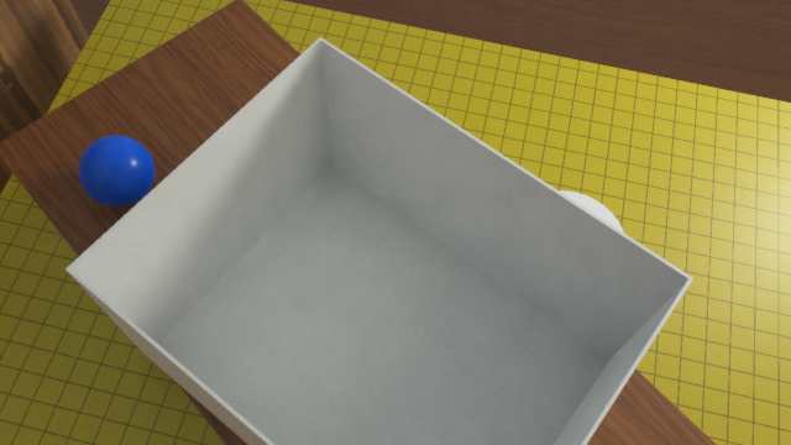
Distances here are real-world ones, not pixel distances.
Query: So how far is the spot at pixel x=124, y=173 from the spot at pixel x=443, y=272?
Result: 302 mm
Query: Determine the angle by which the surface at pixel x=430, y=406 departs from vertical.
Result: 90°
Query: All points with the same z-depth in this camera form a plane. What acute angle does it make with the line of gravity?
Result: 63°
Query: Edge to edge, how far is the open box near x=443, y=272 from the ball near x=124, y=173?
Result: 102 mm
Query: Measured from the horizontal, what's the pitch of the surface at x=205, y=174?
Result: 90°
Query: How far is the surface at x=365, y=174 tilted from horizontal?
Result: 90°
